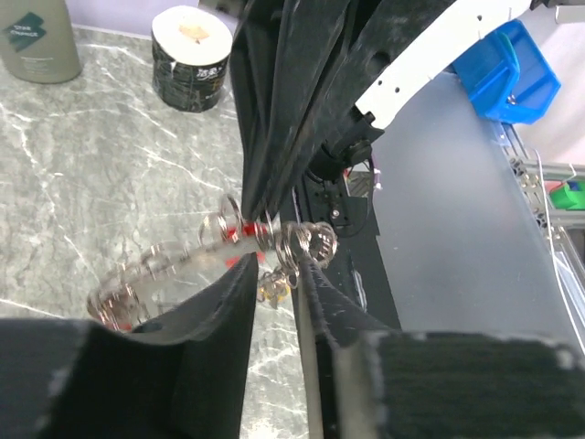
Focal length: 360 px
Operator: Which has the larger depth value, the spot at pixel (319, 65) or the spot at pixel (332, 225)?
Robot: spot at pixel (332, 225)
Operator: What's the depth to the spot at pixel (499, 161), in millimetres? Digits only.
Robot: 748
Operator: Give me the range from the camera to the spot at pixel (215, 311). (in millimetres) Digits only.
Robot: 92
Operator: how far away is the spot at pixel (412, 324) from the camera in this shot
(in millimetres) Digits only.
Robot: 507
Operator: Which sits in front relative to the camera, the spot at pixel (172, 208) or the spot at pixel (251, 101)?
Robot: spot at pixel (251, 101)
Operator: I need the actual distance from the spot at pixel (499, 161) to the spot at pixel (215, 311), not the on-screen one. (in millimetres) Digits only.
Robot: 814
